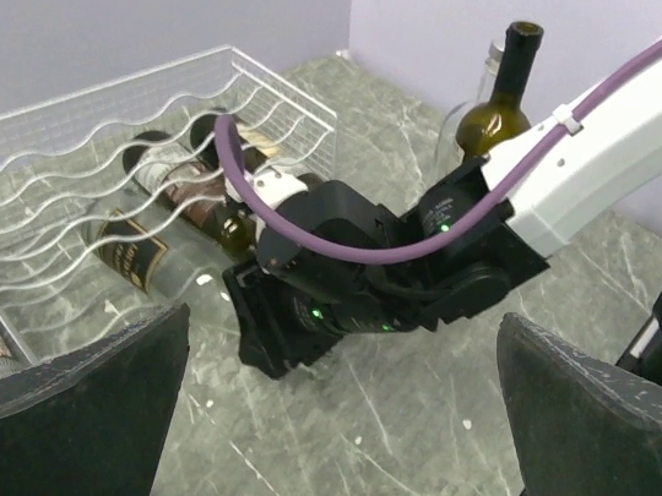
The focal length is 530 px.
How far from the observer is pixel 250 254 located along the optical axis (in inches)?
22.84

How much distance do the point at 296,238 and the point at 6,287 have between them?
1.388ft

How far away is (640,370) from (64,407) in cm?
57.1

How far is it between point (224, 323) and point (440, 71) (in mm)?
607

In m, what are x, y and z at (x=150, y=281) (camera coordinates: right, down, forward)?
(-0.174, 0.032, 0.524)

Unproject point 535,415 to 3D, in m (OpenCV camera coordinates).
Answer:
(0.046, 0.038, 0.116)

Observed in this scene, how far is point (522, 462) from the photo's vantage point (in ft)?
0.409

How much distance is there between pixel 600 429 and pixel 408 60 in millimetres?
935

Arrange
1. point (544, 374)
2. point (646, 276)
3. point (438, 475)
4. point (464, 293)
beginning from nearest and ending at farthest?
1. point (544, 374)
2. point (464, 293)
3. point (438, 475)
4. point (646, 276)

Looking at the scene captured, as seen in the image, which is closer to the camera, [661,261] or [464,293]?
[464,293]

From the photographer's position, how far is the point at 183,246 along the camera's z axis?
534mm

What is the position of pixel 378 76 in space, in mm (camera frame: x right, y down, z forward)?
(90, -322, 994)

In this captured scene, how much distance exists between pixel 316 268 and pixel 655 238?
1.955 feet

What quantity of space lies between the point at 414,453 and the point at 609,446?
16.68 inches

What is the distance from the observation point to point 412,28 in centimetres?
90.3

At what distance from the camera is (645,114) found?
0.852ft

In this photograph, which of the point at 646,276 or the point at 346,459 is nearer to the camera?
the point at 346,459

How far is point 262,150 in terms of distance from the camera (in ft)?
2.107

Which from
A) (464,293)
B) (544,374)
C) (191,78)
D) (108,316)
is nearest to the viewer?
(544,374)

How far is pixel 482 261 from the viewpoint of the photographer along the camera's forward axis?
0.315 m

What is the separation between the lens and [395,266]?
1.072 ft

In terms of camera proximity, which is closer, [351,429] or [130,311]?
[351,429]

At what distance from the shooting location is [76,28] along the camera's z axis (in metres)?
0.680
